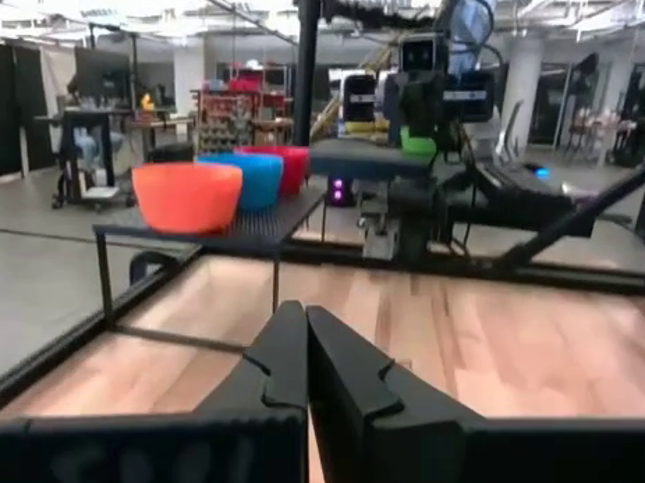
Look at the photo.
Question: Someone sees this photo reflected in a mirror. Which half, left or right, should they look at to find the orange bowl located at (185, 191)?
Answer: Right

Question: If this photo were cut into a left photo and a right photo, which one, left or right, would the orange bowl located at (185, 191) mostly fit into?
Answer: Left

